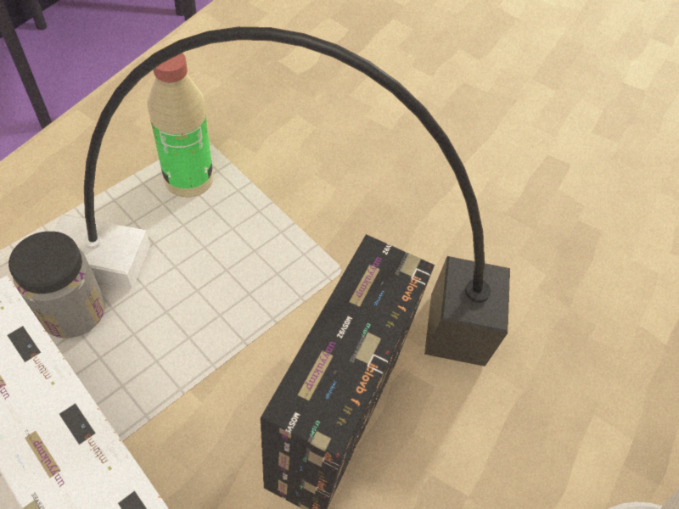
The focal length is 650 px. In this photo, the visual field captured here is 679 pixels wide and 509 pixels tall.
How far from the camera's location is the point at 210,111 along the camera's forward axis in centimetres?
77.6

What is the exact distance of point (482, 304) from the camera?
57.4cm

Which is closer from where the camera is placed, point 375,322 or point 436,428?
point 375,322

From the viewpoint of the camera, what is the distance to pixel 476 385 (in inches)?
24.22

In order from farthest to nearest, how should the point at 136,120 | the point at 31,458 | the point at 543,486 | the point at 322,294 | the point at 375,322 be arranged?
the point at 136,120 > the point at 322,294 > the point at 543,486 > the point at 375,322 > the point at 31,458

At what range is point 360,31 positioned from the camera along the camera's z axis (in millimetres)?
879

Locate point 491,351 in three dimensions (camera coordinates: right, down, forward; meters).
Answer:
(0.139, 0.089, 0.596)

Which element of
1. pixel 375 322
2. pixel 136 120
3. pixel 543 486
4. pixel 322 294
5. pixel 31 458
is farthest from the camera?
pixel 136 120

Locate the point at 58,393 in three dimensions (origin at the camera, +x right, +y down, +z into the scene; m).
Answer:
(-0.173, 0.085, 0.400)

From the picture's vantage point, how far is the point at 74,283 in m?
0.546

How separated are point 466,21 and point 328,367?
66.0 cm

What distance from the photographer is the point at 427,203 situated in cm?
72.9

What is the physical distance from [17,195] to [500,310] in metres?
0.508

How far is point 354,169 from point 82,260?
0.320 metres

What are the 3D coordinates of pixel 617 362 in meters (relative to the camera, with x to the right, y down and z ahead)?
(0.274, 0.107, 0.641)

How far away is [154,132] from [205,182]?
0.281 feet

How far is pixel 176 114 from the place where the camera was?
0.604 metres

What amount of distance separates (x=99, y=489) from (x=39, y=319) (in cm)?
25.3

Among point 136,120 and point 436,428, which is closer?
point 436,428

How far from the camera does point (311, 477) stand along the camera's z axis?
0.450 metres

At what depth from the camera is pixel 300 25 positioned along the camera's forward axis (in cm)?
87.5

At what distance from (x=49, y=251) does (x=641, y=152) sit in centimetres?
67.7

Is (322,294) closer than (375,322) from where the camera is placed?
No
